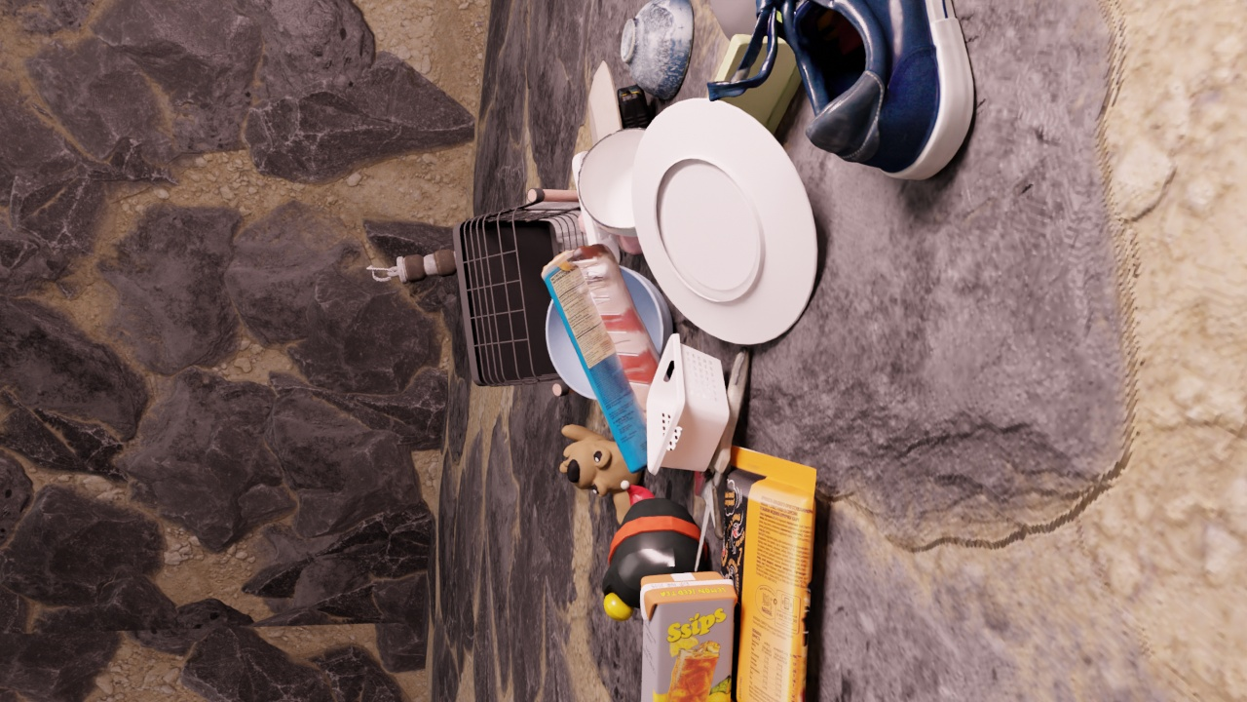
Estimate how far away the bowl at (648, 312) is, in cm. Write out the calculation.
Edge pixels: (553, 366), (660, 291)
Physical span across the line of sight ~ 14.6 cm
Span in pixels = sqrt((660 - 553)**2 + (366 - 291)**2) = 131 px
Focal length ~ 890 px
Distance = focal length * physical span / span in pixels = 890 * 14.6 / 131 = 99.2 cm
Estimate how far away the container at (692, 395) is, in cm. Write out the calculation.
Edge pixels: (677, 334), (679, 469)
Physical span across the line of sight ~ 12.1 cm
Span in pixels = sqrt((679 - 677)**2 + (469 - 334)**2) = 135 px
Distance = focal length * physical span / span in pixels = 890 * 12.1 / 135 = 79.8 cm
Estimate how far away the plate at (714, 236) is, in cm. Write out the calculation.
Edge pixels: (724, 101), (724, 340)
Physical span across the line of sight ~ 19.7 cm
Span in pixels = 340 - 101 = 239 px
Distance = focal length * physical span / span in pixels = 890 * 19.7 / 239 = 73.4 cm
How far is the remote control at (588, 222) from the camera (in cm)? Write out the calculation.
Edge pixels: (579, 151), (616, 261)
Physical span across the line of sight ~ 13.0 cm
Span in pixels = sqrt((616 - 579)**2 + (261 - 151)**2) = 116 px
Distance = focal length * physical span / span in pixels = 890 * 13.0 / 116 = 99.7 cm
